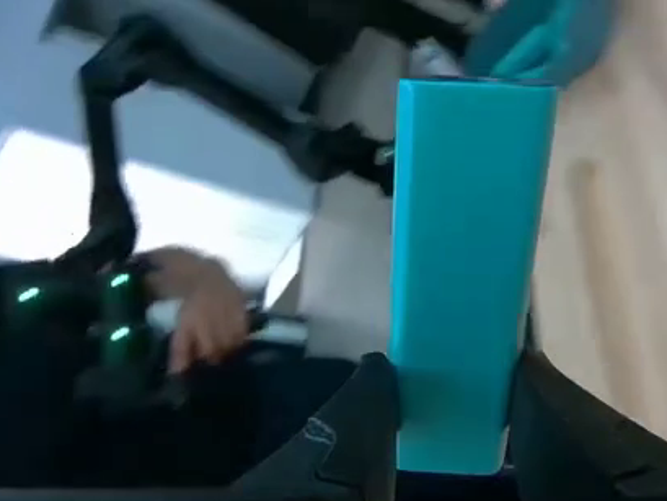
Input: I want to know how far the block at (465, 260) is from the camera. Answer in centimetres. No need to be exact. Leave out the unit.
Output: 9
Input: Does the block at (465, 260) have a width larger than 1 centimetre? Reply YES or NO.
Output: YES
